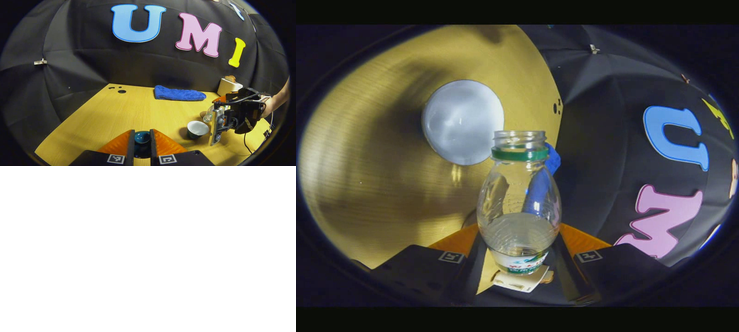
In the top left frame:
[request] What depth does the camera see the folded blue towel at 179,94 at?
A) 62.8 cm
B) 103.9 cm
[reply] A) 62.8 cm
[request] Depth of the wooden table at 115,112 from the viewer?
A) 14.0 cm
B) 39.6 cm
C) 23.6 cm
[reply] B) 39.6 cm
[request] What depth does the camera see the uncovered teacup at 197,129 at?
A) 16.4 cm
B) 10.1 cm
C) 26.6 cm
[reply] C) 26.6 cm
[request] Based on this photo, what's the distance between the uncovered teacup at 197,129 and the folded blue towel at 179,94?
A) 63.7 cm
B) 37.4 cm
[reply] B) 37.4 cm
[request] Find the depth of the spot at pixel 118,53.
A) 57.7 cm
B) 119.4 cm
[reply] A) 57.7 cm
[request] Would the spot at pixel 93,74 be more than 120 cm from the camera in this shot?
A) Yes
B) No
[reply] B) No
